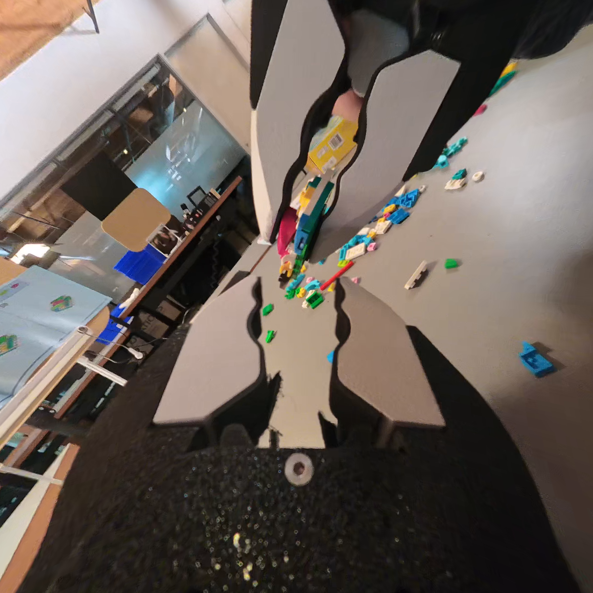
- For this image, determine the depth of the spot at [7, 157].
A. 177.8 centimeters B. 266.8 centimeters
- B
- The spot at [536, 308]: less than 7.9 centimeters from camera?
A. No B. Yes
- A
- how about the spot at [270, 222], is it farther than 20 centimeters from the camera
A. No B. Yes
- A
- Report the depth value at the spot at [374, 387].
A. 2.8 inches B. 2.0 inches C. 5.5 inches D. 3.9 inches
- A
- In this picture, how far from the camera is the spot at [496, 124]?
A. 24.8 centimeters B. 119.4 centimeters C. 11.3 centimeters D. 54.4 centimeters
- A
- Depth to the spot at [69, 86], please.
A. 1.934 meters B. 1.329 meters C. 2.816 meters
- C
